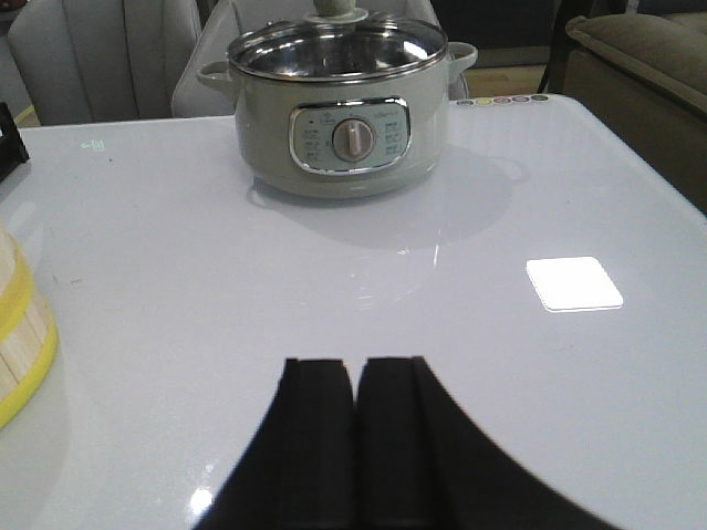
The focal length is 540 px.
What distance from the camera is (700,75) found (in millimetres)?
1122

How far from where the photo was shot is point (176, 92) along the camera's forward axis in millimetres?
859

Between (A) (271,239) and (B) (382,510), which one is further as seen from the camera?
(A) (271,239)

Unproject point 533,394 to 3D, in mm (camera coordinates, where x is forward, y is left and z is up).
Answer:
(376, -122, -88)

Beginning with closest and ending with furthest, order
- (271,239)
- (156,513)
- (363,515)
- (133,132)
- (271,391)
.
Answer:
(363,515) < (156,513) < (271,391) < (271,239) < (133,132)

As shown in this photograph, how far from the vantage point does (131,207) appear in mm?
607

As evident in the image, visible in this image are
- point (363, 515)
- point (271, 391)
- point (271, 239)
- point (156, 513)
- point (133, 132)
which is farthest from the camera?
point (133, 132)

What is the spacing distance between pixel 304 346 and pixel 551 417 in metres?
0.181

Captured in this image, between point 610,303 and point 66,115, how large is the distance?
1392 mm

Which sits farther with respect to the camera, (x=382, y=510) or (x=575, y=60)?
(x=575, y=60)

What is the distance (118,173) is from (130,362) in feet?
1.112

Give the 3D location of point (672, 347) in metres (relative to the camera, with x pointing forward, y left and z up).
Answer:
(0.410, -0.236, -0.061)

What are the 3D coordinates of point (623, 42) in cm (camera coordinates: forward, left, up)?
(136.9, -67.6, 55.7)

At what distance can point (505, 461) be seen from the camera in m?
0.081

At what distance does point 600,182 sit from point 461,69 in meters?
0.201

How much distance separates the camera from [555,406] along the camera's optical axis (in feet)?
1.207

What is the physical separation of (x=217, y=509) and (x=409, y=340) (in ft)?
1.163

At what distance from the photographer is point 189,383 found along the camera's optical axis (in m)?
0.401

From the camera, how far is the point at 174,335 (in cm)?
44.1

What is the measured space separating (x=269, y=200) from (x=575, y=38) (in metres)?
1.323

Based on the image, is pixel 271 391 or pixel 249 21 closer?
pixel 271 391

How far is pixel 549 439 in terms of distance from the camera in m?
0.348

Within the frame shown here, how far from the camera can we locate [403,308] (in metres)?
0.452
